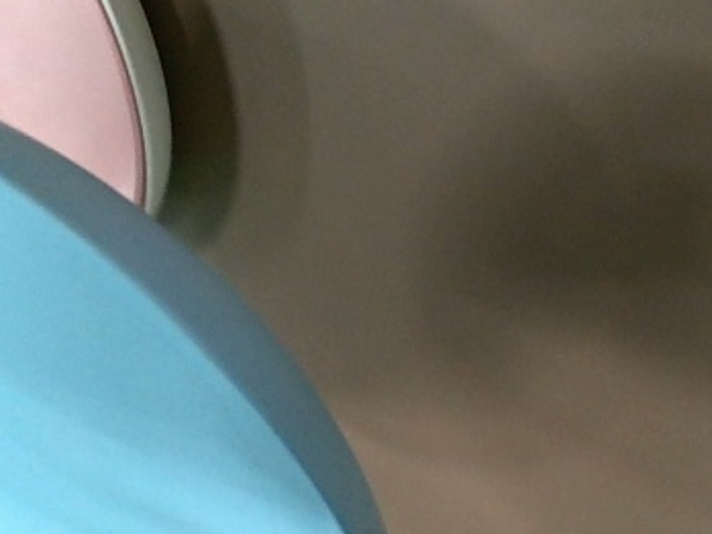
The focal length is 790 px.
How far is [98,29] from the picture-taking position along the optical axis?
32.2 cm

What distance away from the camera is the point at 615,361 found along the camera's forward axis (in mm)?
244

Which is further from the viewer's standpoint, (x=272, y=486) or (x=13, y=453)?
(x=13, y=453)

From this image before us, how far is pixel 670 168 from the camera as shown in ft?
0.662

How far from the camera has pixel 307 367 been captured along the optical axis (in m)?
0.364

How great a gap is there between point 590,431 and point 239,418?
15.1 cm

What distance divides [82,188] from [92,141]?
0.244 meters

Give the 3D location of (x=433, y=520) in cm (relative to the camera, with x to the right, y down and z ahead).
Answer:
(3.5, 11.5, 34.9)

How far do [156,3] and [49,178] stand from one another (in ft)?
0.705

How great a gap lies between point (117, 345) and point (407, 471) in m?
0.213

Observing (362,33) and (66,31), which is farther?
(66,31)

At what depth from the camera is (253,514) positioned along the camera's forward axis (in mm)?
175

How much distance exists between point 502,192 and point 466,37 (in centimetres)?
4.8

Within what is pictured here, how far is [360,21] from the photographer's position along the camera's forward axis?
0.256 meters

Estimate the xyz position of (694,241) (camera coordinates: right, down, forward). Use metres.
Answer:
(0.092, -0.007, 0.206)

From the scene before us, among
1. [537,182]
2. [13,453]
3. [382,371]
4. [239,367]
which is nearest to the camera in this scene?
[239,367]

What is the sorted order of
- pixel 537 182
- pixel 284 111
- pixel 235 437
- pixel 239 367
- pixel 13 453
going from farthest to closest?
pixel 284 111
pixel 537 182
pixel 13 453
pixel 235 437
pixel 239 367

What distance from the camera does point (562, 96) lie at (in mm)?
216

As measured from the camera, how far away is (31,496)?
20.8 centimetres

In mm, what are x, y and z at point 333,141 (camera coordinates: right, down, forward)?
(-7, -44, 288)

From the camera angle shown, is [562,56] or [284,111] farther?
[284,111]

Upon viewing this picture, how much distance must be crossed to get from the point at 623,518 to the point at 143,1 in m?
0.269

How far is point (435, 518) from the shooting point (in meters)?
0.349
